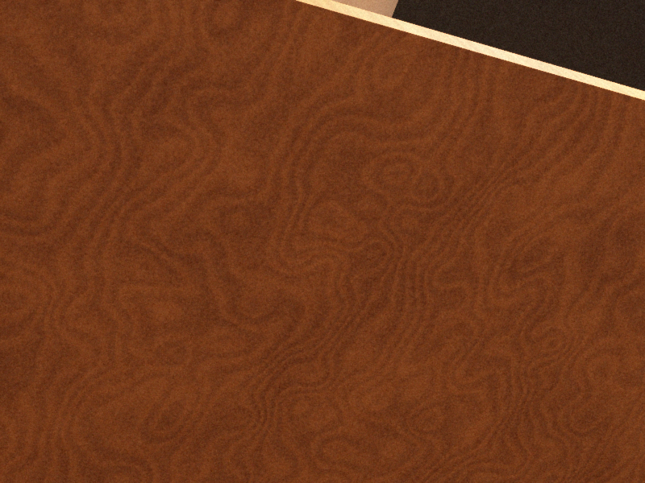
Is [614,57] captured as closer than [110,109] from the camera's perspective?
No

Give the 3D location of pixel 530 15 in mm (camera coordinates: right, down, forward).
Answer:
(132, -144, 644)

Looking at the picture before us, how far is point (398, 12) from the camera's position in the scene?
676 millimetres

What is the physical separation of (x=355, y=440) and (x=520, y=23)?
0.284 meters

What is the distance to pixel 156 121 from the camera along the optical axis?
466 millimetres

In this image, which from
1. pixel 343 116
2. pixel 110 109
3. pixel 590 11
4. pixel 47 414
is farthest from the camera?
pixel 590 11

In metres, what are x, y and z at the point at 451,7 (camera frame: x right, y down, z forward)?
(0.085, -0.153, 0.662)

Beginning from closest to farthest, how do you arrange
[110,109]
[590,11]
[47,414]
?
[110,109] → [47,414] → [590,11]

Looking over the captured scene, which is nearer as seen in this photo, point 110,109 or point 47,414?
point 110,109

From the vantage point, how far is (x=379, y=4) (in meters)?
0.695

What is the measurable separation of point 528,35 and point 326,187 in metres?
0.216

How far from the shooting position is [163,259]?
50.5 centimetres

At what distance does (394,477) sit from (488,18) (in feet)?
0.986

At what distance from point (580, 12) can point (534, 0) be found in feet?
0.098

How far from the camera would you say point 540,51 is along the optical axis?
647mm

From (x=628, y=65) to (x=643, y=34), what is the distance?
2.1cm

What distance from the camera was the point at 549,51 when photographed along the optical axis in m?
0.645

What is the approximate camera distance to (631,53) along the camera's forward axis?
2.055 ft

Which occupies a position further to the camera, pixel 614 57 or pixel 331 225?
pixel 614 57

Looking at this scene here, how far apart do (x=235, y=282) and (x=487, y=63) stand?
0.170 metres

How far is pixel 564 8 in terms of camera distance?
2.081 ft

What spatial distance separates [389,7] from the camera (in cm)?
69.3

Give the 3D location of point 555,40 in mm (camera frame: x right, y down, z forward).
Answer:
(148, -128, 642)
